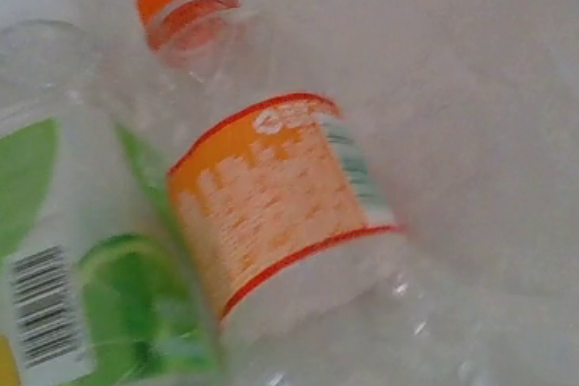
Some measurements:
1. Which way should the green-labelled bottle at column 37, row 272 slide to get closer to the centre of the photo, right or left?
Right
2. Suppose the green-labelled bottle at column 37, row 272 and the orange-labelled bottle at column 280, row 208 swapped positions. From the camera's view, which side of the green-labelled bottle at column 37, row 272 would the orange-labelled bottle at column 280, row 208 sit on, left or right?
Left
3. Ranking the objects by how close they appear to the image's bottom edge, closest first, does the green-labelled bottle at column 37, row 272 rank above the orange-labelled bottle at column 280, row 208?
Yes
4. After mirroring the image top-to-bottom, which would appear higher, the green-labelled bottle at column 37, row 272 or the orange-labelled bottle at column 280, row 208?
The green-labelled bottle
